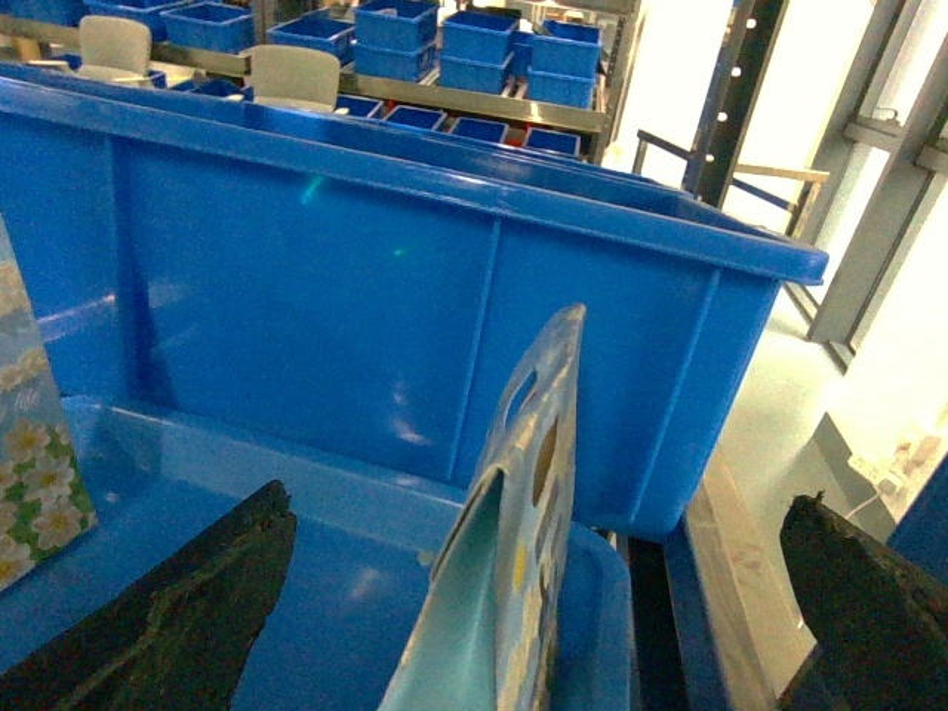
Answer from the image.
Prompt: Fingertips to the flower gift bag at (45, 499), what's the distance (cm)? Just the number.
Response: 25.8

